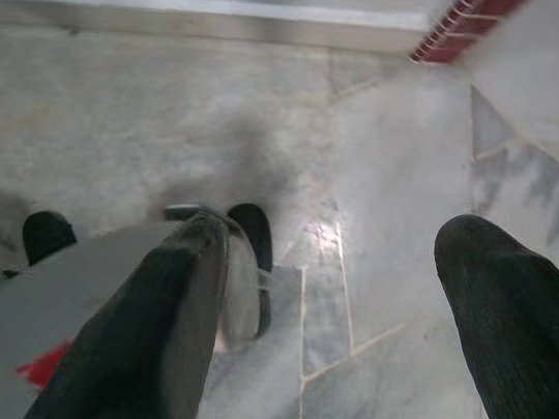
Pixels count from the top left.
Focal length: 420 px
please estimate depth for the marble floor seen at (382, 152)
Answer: 62.8 cm
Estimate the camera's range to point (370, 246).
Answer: 62.9 cm
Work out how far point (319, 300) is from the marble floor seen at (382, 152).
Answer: 24.3 cm
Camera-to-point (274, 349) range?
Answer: 63.1 cm
